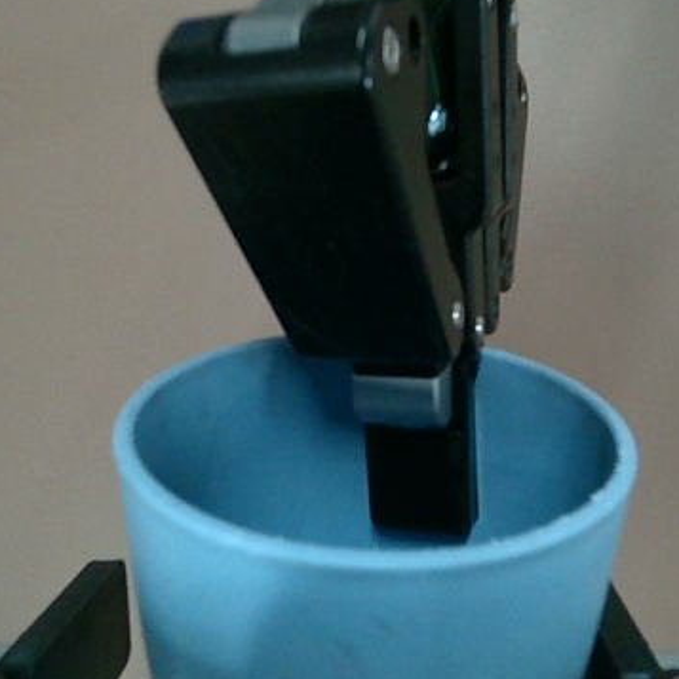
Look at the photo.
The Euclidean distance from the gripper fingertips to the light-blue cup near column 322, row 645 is 6 centimetres.
